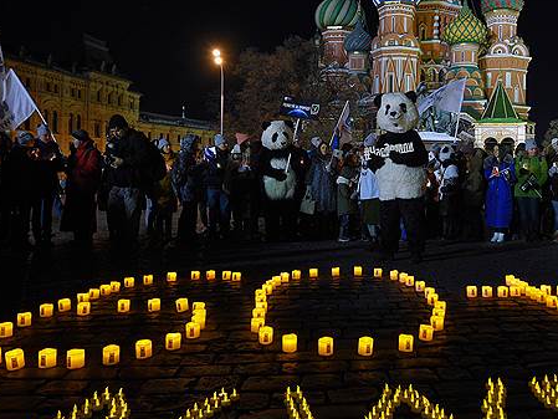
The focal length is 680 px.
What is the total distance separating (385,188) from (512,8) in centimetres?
6438

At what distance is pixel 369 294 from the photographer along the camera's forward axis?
23.7ft

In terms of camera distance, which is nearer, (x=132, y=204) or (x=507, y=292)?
(x=507, y=292)

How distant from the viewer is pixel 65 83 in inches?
2649

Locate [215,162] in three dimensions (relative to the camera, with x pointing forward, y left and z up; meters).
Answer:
(13.46, 1.20, 0.92)

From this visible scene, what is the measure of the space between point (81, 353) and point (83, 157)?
7.81 m

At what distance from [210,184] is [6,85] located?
397 cm

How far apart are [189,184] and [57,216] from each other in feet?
27.4

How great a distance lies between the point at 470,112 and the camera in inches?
2485

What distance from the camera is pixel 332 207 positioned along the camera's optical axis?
1421cm

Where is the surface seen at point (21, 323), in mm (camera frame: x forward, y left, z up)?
(5984, 2072, -922)

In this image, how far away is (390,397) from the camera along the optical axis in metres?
3.77

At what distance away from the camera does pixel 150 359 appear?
478cm

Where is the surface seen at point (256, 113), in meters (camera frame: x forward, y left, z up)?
(49.56, 1.57, 6.90)

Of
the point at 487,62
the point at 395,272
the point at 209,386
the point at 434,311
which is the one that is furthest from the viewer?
the point at 487,62

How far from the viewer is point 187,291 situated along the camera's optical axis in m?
7.61

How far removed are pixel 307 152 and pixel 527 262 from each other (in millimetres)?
5649

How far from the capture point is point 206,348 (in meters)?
5.05

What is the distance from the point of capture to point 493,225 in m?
12.9

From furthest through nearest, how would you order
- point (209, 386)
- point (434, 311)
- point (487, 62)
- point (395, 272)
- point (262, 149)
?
point (487, 62) → point (262, 149) → point (395, 272) → point (434, 311) → point (209, 386)

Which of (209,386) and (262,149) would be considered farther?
(262,149)

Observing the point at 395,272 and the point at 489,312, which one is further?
the point at 395,272

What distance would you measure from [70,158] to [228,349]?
8.08 metres
